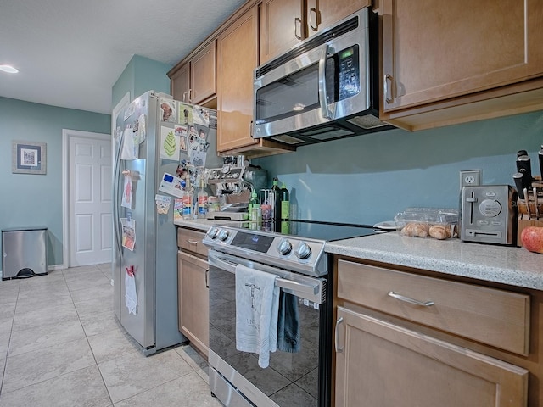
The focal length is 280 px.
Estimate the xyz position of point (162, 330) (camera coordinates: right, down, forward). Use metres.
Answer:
(-0.76, 0.88, 1.97)

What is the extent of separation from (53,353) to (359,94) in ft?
8.27

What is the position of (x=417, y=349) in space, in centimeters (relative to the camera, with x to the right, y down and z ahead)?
(41, 41, 80)

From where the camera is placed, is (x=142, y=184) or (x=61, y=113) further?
(x=61, y=113)

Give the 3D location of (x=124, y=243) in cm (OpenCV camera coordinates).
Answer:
(-114, 31, 220)

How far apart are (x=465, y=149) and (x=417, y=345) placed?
937 mm

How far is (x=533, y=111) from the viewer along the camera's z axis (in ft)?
3.66

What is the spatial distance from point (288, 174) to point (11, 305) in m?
3.09

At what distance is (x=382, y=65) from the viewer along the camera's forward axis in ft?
3.98

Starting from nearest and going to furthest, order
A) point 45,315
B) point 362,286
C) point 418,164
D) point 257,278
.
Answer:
point 362,286, point 257,278, point 418,164, point 45,315

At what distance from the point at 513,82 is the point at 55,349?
2.92 meters

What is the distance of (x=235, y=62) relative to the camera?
2.01 metres

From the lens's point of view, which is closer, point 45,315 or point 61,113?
point 45,315

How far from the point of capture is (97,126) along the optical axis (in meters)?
4.61

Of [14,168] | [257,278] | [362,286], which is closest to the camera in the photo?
[362,286]

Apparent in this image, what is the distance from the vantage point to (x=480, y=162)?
1249mm

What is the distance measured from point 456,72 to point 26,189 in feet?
17.0

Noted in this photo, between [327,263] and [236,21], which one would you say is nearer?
[327,263]

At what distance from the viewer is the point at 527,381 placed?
0.64 m

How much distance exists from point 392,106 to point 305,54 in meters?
0.55

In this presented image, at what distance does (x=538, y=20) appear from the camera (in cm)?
86

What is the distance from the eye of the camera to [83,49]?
8.70ft

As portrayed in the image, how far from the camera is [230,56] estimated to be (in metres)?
2.05
